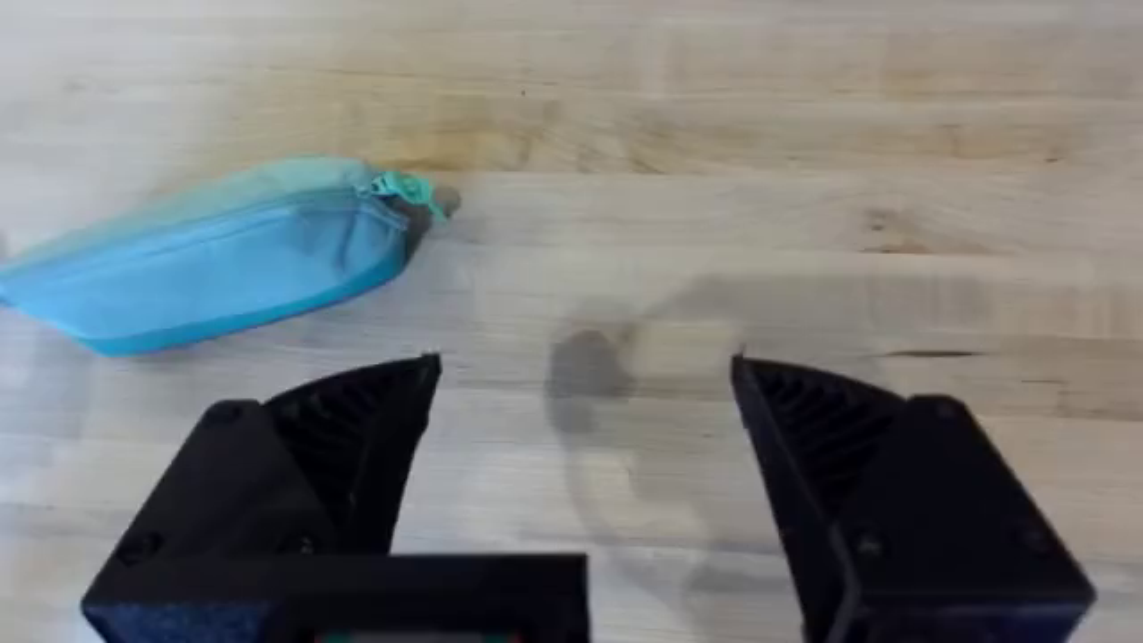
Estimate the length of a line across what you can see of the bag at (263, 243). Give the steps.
Real size ~ 24.0 cm
Edge pixels: (28, 314), (434, 193)
Apparent size = sqrt((434 - 28)**2 + (314 - 193)**2) = 424 px
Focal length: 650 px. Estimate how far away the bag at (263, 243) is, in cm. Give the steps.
Distance = focal length * real size / apparent size = 650 * 24.0 / 424 = 36.8 cm
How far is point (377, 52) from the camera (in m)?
0.425
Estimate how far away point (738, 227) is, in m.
0.395
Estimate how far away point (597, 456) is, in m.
0.397
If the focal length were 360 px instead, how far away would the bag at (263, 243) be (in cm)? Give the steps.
Distance = focal length * real size / apparent size = 360 * 24.0 / 424 = 20.4 cm
